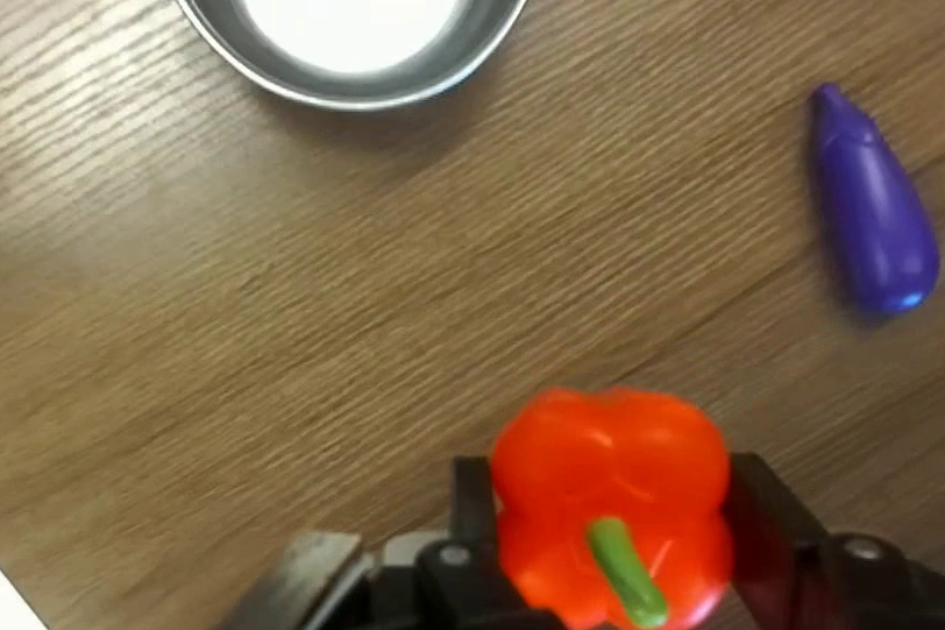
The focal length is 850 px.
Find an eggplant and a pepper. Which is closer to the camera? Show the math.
Eggplant: at (873, 211), depth ≈ 31.1 cm
Pepper: at (615, 466), depth ≈ 15.5 cm
Compare the depths: 15.5 < 31.1
Answer: pepper
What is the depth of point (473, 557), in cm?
12.3
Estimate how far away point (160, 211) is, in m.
0.306
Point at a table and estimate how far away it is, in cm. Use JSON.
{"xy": [242, 339], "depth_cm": 31.9}
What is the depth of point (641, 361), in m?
0.337
